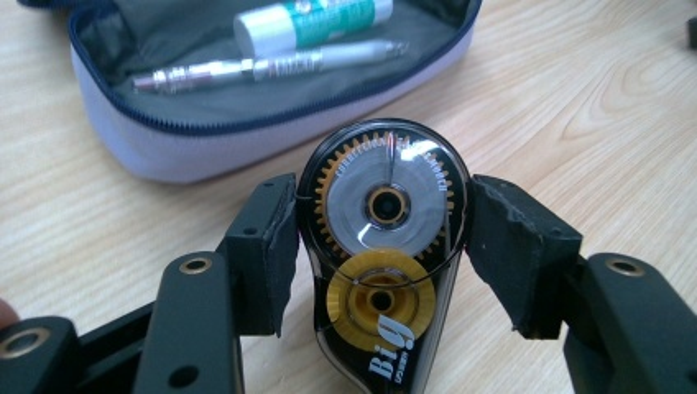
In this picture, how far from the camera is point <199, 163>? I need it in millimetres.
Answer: 136 mm
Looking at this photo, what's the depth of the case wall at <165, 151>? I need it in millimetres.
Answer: 129 mm
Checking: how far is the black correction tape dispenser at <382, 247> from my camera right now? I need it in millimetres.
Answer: 87 mm
